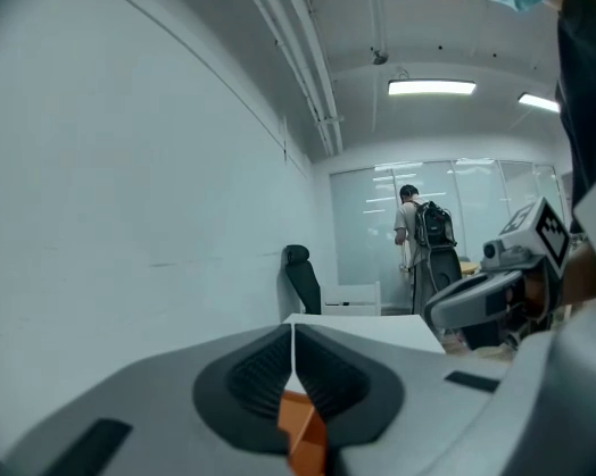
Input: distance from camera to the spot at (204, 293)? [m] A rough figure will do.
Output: 0.63
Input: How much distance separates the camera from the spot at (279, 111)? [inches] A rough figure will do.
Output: 66
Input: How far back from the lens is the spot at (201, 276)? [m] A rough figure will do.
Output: 0.63
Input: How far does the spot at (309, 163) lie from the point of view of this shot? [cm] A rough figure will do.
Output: 280
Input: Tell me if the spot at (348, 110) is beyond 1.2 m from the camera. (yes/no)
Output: Yes.
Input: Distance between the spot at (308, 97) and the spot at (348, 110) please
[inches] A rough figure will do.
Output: 66
